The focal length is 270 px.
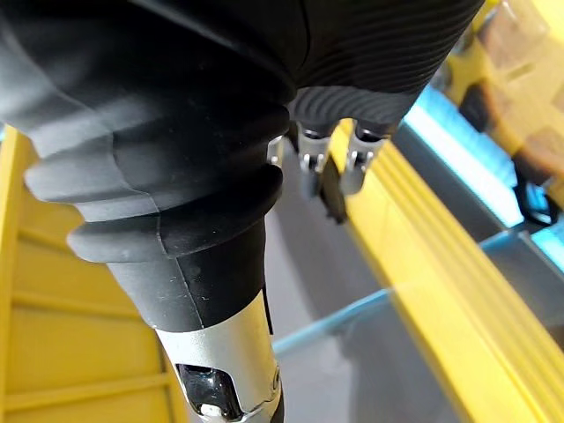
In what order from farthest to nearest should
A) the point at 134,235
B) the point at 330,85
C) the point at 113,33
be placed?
1. the point at 330,85
2. the point at 134,235
3. the point at 113,33

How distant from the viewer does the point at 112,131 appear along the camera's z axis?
5.2cm

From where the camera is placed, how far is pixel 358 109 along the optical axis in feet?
0.334

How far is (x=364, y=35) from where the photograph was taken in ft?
0.222

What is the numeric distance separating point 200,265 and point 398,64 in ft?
0.269

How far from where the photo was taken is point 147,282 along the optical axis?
2.75 inches

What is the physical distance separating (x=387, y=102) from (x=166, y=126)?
8.0 cm

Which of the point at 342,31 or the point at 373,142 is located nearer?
the point at 342,31

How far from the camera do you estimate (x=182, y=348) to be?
86 mm

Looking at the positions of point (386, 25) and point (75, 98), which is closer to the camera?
point (75, 98)

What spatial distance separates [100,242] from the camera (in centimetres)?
6.2

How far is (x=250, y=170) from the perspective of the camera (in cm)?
6.5

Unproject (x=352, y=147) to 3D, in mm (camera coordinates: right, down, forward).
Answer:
(44, -42, 150)

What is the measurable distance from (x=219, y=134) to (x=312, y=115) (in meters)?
0.057

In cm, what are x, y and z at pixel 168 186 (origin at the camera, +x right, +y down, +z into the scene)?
(-2.4, -0.8, 6.0)

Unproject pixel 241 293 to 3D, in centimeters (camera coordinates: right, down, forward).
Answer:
(-1.1, 2.4, 8.8)

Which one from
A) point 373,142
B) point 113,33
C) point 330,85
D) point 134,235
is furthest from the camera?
point 373,142

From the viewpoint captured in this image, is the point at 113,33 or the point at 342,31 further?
the point at 342,31

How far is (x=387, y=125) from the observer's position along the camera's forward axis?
4.80 inches

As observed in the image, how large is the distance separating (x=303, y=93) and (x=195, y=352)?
9.3 cm

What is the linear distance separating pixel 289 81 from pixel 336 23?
0.64 inches

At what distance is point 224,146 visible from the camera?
60mm

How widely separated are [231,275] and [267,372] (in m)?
0.041
